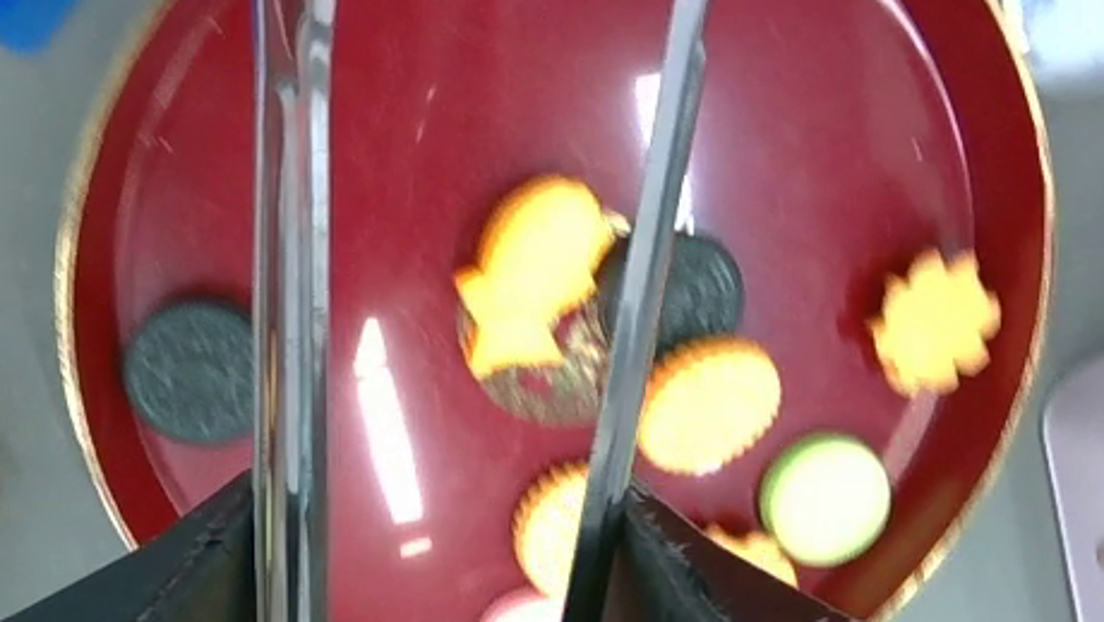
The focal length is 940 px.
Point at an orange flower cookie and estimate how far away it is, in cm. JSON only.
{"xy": [934, 320], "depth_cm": 30.1}
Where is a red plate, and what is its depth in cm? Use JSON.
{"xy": [872, 133], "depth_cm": 29.6}
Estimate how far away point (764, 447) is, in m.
0.32
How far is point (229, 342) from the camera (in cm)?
27.6
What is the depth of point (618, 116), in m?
0.29
